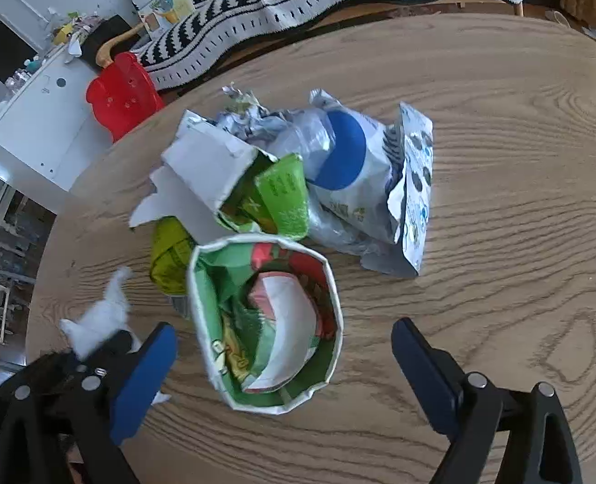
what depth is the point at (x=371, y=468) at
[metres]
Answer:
0.107
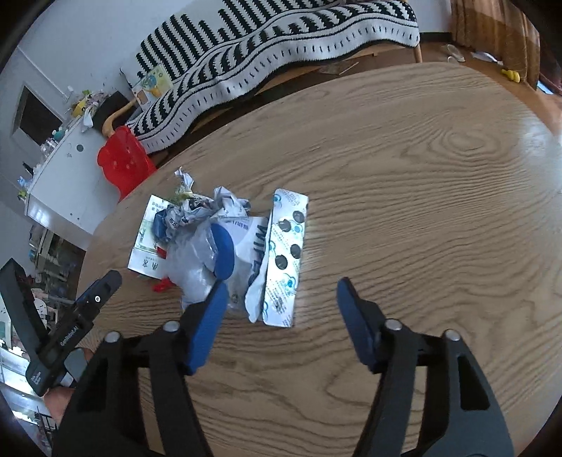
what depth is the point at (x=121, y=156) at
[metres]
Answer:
0.820
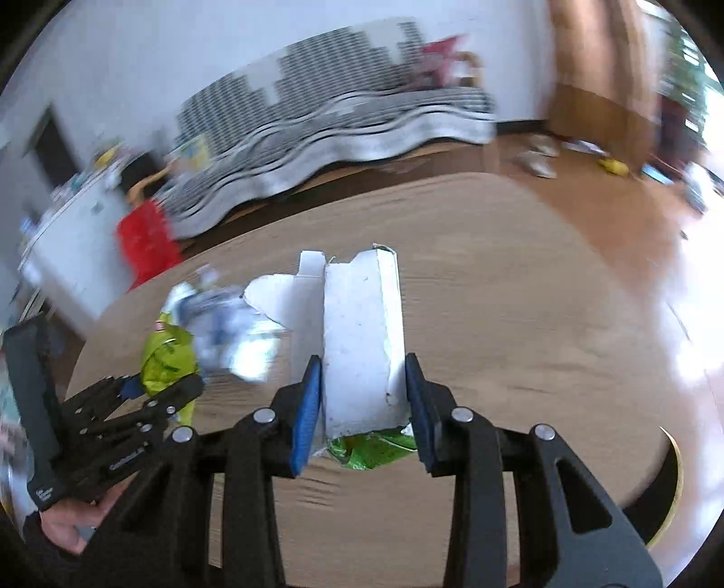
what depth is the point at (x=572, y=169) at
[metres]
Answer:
1.094
